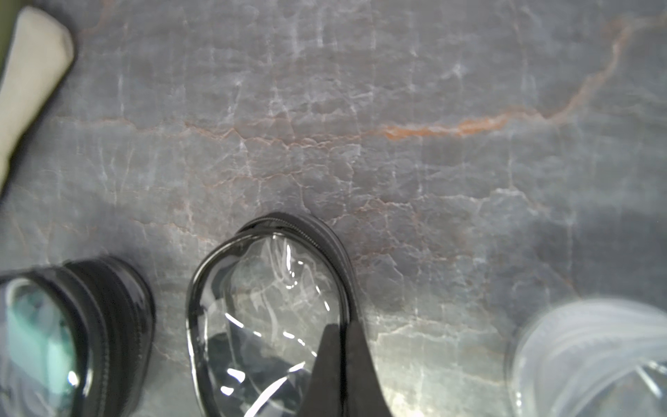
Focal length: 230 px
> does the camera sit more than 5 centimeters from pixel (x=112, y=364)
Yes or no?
Yes
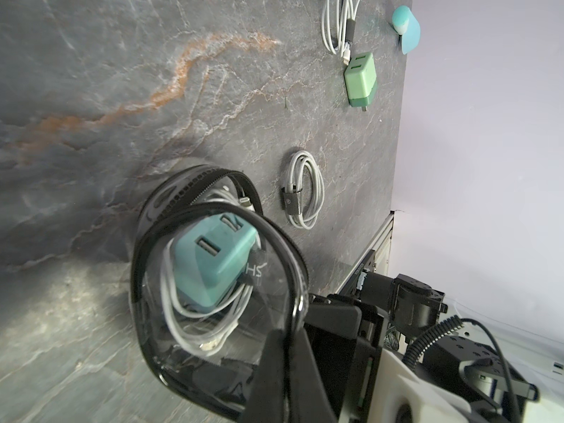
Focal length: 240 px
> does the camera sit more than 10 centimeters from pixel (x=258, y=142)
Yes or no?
Yes
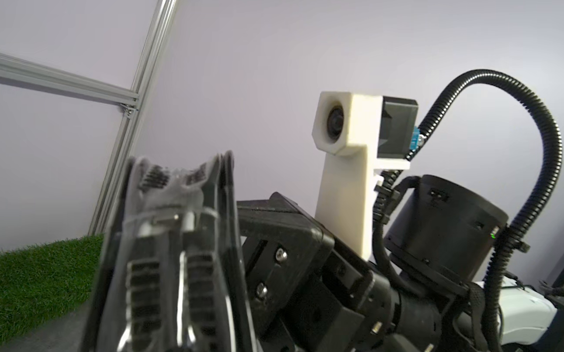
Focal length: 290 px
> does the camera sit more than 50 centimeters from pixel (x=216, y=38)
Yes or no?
Yes
